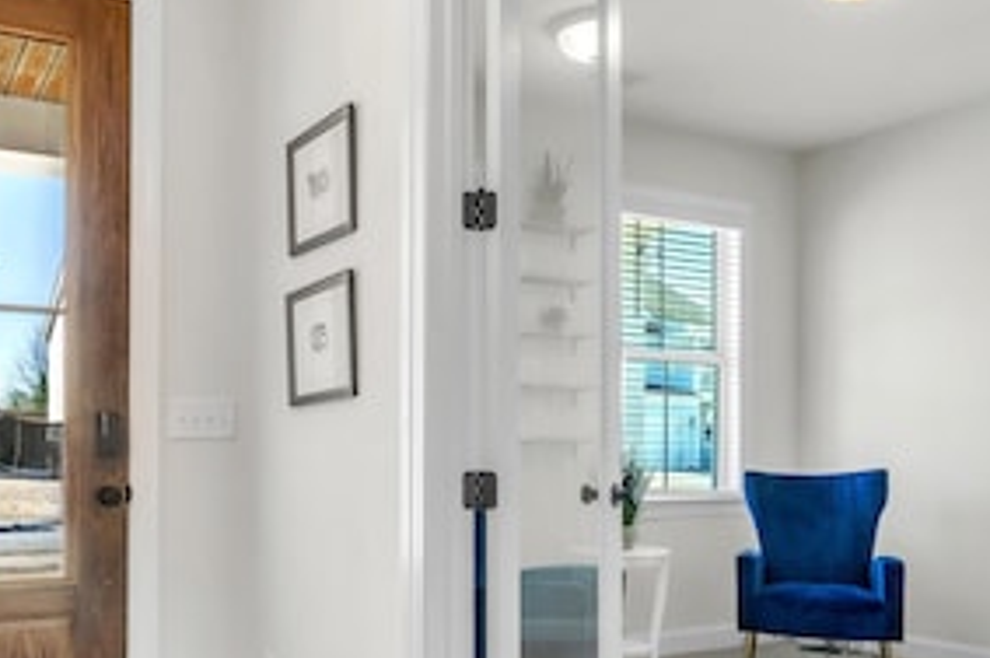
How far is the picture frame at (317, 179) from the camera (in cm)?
266.2
